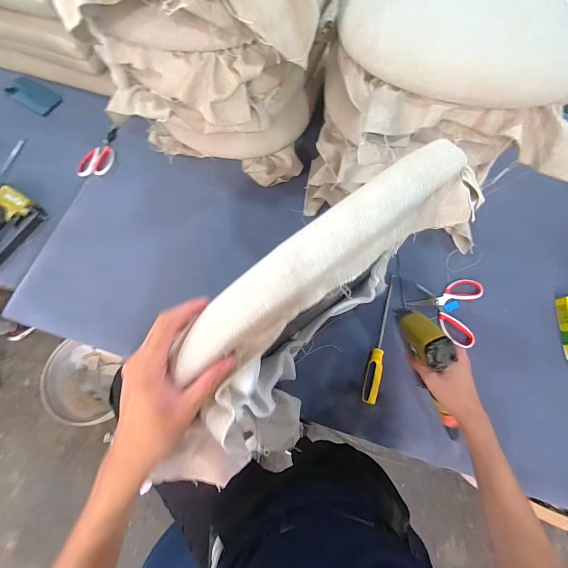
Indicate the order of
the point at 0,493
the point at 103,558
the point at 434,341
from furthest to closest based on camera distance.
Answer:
1. the point at 0,493
2. the point at 434,341
3. the point at 103,558

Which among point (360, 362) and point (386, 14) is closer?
point (386, 14)

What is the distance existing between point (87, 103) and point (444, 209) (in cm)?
106.9

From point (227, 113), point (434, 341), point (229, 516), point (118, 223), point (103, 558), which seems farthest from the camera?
point (118, 223)

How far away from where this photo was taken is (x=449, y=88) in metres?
0.44

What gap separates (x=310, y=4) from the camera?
0.49 meters

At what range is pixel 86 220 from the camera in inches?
30.13

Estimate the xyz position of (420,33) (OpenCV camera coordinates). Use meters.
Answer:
(0.211, -0.387, 0.433)

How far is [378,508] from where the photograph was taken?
0.46m

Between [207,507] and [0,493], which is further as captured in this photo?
[0,493]

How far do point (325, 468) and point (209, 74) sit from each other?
29.47 inches

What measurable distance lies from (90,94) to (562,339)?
144.5 centimetres

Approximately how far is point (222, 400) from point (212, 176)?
677 millimetres

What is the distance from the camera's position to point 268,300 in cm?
27.9

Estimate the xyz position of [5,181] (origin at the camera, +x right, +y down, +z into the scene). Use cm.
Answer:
(-72.1, -27.2, 81.6)

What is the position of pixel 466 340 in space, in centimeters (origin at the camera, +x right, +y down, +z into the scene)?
(42.0, 12.5, 69.8)

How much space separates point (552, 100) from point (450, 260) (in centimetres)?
38.3

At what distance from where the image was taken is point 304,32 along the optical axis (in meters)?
0.51

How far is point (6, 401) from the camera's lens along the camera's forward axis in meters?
1.40

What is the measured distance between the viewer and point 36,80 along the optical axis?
35.31 inches

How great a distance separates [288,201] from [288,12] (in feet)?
1.30

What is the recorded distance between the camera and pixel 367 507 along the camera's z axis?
46.3 cm
